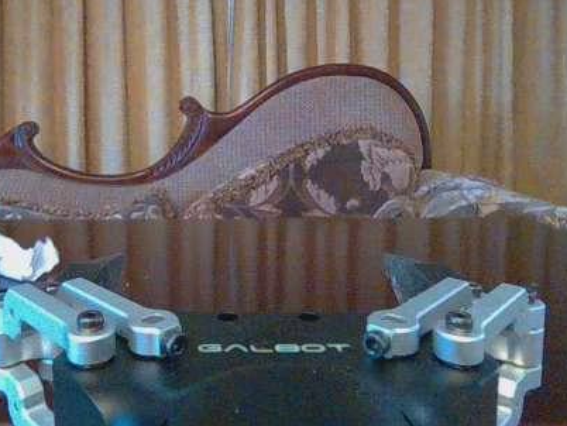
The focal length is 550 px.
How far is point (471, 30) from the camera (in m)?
2.418
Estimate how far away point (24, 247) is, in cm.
57.6
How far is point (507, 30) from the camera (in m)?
2.396
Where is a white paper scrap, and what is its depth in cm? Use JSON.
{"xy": [6, 260], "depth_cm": 47.3}
